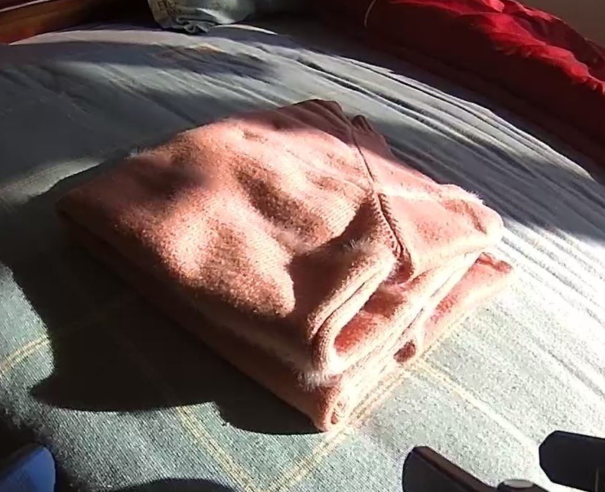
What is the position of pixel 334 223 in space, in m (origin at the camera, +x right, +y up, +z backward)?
(0.020, 0.014, -0.339)

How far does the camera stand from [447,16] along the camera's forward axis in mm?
895

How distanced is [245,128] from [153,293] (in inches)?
6.80

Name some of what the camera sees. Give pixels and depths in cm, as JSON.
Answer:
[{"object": "thick stack mid-bed", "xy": [559, 342], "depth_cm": 37.6}, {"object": "folded garment", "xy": [278, 241], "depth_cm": 32.7}, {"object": "duvet", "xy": [559, 53], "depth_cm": 87.2}]

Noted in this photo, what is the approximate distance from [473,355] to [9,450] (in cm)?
29.2

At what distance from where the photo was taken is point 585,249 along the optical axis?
0.516 m

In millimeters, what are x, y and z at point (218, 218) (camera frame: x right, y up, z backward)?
(-51, 17, -329)

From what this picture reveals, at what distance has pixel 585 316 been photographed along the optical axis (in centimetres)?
41.5

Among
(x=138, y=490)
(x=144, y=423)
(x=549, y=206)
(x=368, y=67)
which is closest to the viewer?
(x=138, y=490)

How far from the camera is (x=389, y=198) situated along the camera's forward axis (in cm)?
37.1

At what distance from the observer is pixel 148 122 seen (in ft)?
1.701

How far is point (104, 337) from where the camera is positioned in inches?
11.58

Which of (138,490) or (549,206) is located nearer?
(138,490)

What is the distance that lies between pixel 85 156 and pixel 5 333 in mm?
211

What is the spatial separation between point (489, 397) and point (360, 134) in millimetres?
284

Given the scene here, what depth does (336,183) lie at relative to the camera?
376 mm

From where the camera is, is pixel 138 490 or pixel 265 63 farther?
pixel 265 63

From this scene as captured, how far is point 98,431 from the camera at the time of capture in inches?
9.82
